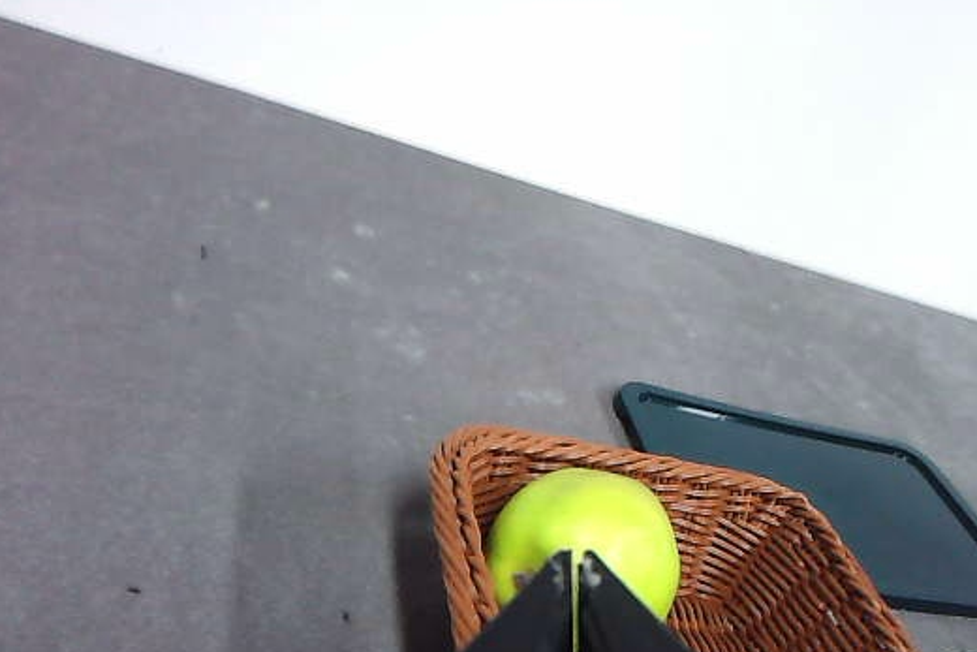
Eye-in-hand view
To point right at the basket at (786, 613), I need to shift 9.5 cm right and 15.1 cm down.
